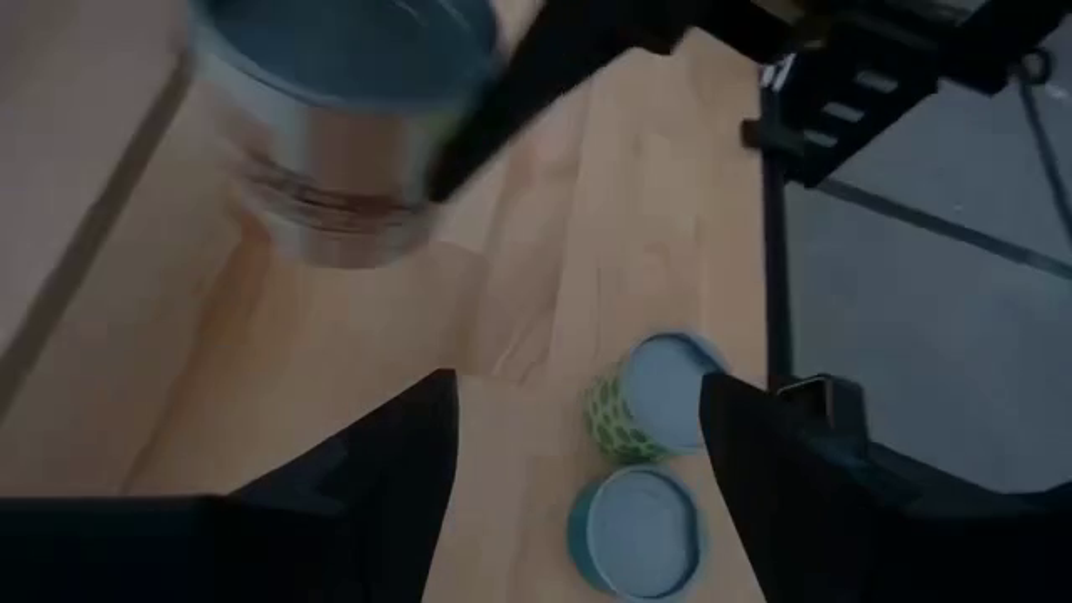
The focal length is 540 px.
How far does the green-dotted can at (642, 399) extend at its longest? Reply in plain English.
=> Estimated 8.0 cm.
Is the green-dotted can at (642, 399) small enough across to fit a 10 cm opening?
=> yes
